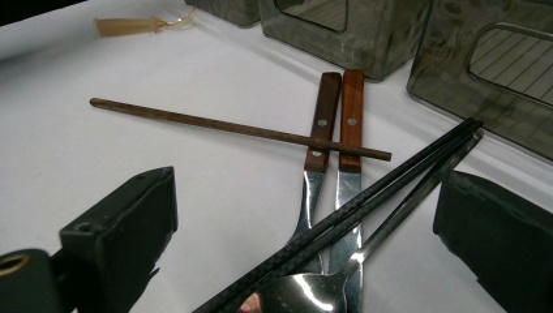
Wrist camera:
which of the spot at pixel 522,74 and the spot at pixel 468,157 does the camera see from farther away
the spot at pixel 522,74
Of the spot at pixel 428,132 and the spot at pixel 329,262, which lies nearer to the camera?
the spot at pixel 329,262
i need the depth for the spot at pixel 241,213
16.0 cm
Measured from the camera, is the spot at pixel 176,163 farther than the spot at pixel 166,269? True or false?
true
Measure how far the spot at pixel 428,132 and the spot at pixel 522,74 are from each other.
8.8 cm
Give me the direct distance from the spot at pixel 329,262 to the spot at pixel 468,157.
10.8 cm
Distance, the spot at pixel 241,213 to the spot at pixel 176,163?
6.4 cm
